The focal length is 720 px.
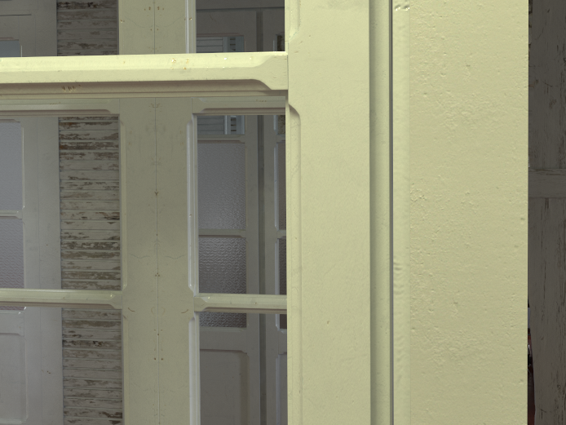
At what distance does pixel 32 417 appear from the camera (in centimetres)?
341

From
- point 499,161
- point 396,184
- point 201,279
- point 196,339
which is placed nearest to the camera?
point 499,161

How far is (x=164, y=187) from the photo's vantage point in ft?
5.26

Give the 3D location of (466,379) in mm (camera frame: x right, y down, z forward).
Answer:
(160, 145, 640)

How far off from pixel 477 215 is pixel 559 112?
2498 millimetres

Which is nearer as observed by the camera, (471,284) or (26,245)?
(471,284)

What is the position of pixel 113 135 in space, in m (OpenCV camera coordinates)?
(-0.75, -0.34, 3.20)

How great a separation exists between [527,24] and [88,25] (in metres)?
2.86

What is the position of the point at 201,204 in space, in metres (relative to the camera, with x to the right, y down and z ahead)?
(-0.36, -0.04, 3.18)

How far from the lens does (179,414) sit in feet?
5.43

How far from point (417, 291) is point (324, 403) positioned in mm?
152

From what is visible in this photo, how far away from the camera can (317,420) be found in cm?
71

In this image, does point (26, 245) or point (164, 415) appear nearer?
point (164, 415)

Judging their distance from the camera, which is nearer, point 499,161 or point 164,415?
point 499,161

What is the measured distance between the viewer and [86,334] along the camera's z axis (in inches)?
131

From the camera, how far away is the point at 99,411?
3.36 metres

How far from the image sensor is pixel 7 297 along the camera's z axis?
1.69m

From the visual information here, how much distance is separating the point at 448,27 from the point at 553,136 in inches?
98.3

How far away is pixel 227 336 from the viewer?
3210 millimetres

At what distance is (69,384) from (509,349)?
9.98 feet

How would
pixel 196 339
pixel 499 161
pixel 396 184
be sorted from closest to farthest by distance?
pixel 499 161, pixel 396 184, pixel 196 339

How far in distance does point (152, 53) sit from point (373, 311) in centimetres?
104

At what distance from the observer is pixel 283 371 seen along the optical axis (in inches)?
126
